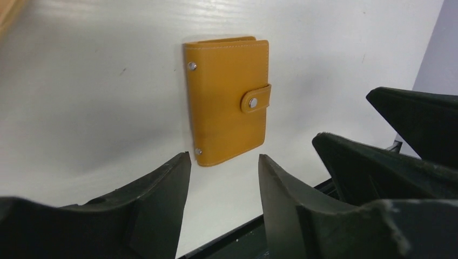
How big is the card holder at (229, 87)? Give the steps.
True size ≈ 10.5 cm
Opposite edges: (225, 39), (236, 155)
Size in pixels = sqrt((236 - 225)^2 + (155 - 39)^2) = 117 px
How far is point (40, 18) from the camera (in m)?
0.121
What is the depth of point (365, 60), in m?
0.362
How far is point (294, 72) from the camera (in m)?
0.264
